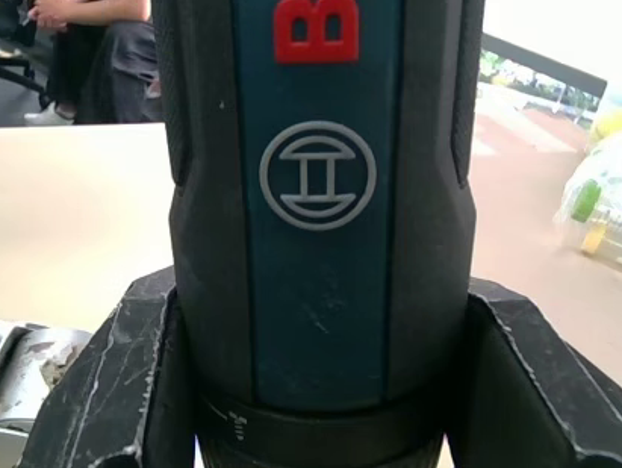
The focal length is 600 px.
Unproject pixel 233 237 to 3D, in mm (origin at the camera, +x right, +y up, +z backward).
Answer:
(-8, 0, -64)

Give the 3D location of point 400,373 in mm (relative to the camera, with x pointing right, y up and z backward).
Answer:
(10, -16, -72)

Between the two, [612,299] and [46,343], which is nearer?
[46,343]

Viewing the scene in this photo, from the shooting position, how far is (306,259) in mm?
64

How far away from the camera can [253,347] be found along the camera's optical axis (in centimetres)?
6.9

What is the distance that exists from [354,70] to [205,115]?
1.6 centimetres

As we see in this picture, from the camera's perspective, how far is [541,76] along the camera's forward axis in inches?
35.34

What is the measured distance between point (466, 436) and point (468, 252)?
0.03 meters

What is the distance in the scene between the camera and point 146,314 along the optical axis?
0.239 feet

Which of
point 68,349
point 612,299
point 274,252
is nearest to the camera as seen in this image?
point 274,252

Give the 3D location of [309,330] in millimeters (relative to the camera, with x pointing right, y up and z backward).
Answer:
(0, -11, -67)

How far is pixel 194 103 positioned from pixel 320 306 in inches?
1.01

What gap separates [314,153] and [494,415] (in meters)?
0.04

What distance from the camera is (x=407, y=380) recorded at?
0.239ft

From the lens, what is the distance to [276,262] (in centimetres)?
6.4

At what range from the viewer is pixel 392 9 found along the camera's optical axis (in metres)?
0.06

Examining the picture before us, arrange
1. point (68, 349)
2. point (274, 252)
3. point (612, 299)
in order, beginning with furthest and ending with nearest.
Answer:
point (612, 299) → point (68, 349) → point (274, 252)

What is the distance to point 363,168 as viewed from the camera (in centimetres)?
6.1

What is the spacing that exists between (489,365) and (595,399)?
1.2 cm

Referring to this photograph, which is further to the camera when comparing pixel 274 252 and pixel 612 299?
pixel 612 299

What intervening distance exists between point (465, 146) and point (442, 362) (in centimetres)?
2.8

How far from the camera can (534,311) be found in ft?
0.25
